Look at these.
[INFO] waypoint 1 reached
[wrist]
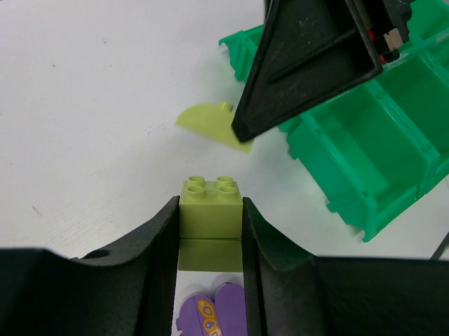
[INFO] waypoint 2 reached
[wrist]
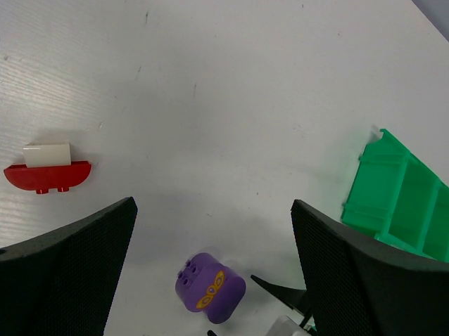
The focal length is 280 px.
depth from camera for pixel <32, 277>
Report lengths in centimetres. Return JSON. {"estimate_cm": 7.0}
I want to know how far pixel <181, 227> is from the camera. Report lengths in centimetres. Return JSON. {"estimate_cm": 32.8}
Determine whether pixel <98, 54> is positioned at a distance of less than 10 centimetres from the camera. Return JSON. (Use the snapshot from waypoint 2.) {"estimate": false}
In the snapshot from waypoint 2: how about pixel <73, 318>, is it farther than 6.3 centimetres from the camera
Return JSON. {"estimate": true}
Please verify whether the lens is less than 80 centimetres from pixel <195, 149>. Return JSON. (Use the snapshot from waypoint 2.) {"estimate": true}
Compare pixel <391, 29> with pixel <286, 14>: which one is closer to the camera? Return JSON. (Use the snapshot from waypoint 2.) {"estimate": "pixel <286, 14>"}
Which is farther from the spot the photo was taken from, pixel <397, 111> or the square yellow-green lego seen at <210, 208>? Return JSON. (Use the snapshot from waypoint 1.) {"estimate": "pixel <397, 111>"}
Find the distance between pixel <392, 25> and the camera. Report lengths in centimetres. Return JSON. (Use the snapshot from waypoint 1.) {"estimate_cm": 13.1}
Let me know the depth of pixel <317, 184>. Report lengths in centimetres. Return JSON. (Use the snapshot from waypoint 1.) {"estimate_cm": 38.9}
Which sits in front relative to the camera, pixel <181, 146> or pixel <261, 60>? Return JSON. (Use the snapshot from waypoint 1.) {"estimate": "pixel <261, 60>"}
